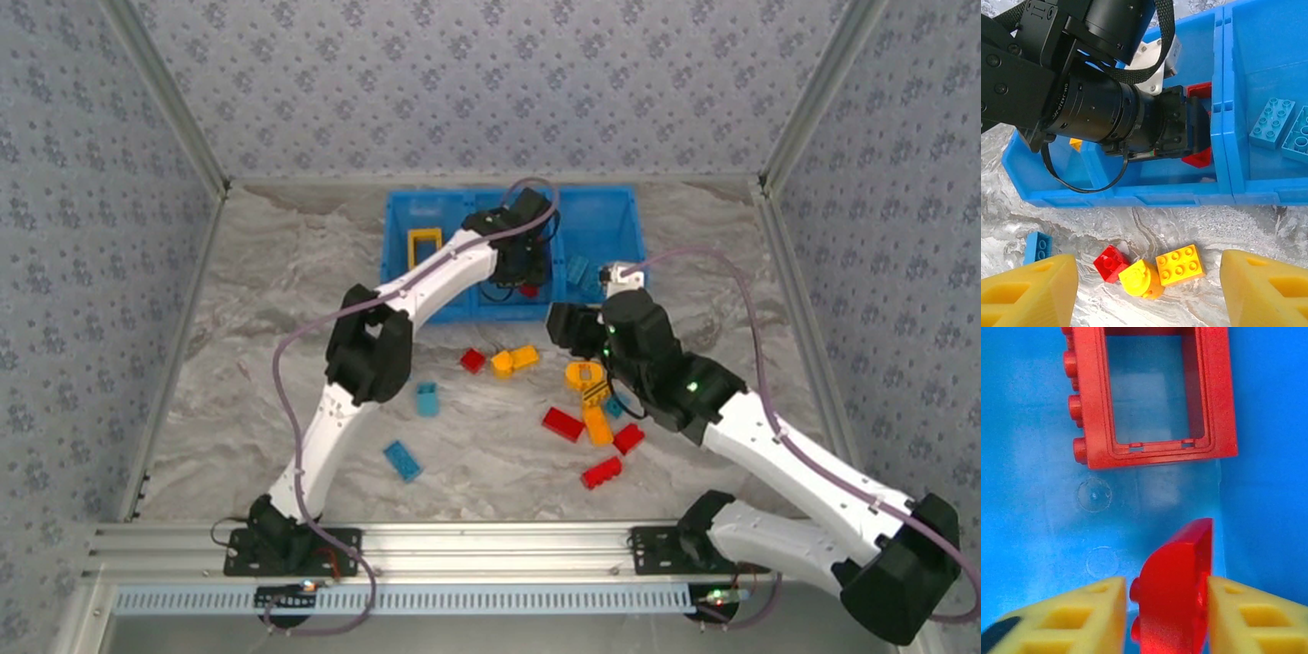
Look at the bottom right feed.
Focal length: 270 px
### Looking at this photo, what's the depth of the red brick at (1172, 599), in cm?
8

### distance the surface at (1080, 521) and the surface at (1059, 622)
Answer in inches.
2

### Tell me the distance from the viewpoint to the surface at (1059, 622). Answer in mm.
73

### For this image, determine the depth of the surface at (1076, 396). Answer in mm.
98

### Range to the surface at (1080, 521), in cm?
13

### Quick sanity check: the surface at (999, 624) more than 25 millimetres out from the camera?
Yes

